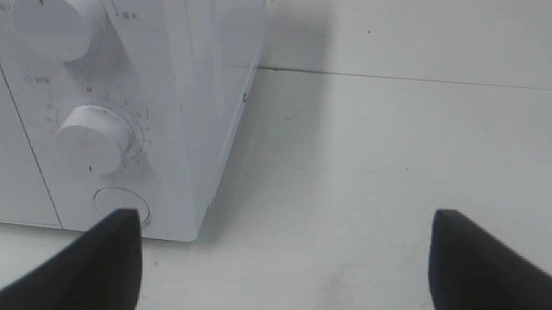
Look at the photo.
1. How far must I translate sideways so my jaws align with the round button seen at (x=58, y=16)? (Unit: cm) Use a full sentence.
Compared with the fingertips, the round button seen at (x=58, y=16) sits off to the side by 9.8 cm to the left.
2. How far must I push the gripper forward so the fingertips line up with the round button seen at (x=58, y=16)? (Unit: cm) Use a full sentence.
The gripper's remaining advance to be level with the round button seen at (x=58, y=16) is 12.4 cm.
